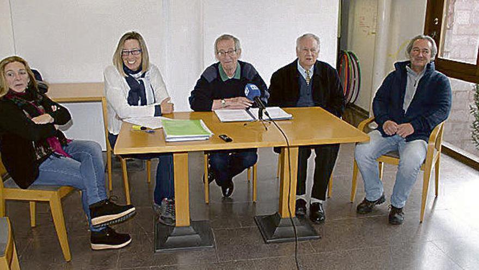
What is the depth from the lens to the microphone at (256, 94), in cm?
275.6
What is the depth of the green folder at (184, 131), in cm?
244.3
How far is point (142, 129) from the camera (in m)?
2.551
